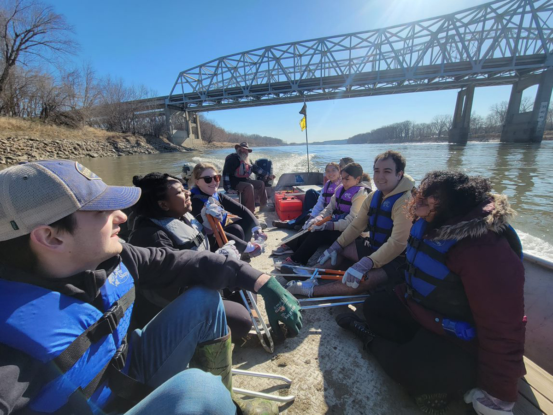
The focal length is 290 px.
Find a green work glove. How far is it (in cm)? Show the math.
Location: (281, 307)
Edges: (267, 281), (295, 335)
Apparent size = sqrt((295 - 267)^2 + (335 - 281)^2) = 61 px
Physical size: about 21.2 cm
Distance from the camera = focal length * physical size / apparent size = 290 * 21.2 / 61 = 100.8 cm
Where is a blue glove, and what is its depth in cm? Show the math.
Location: (357, 272)
Edges: (345, 284), (370, 258)
Apparent size = sqrt((370 - 345)^2 + (284 - 258)^2) = 36 px
Physical size: about 18.2 cm
Distance from the camera = focal length * physical size / apparent size = 290 * 18.2 / 36 = 146.6 cm
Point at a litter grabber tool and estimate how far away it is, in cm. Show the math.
Location: (245, 294)
Edges: (209, 215), (272, 352)
Apparent size = sqrt((272 - 209)^2 + (352 - 215)^2) = 151 px
Physical size: about 73.2 cm
Distance from the camera = focal length * physical size / apparent size = 290 * 73.2 / 151 = 140.6 cm
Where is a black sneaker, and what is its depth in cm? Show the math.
Location: (356, 327)
Edges: (340, 313), (372, 340)
Apparent size = sqrt((372 - 340)^2 + (340 - 313)^2) = 42 px
Physical size: about 18.4 cm
Distance from the camera = focal length * physical size / apparent size = 290 * 18.4 / 42 = 127.0 cm
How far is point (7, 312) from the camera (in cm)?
61.2
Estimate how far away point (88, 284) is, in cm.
72.4
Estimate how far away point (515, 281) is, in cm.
90.4
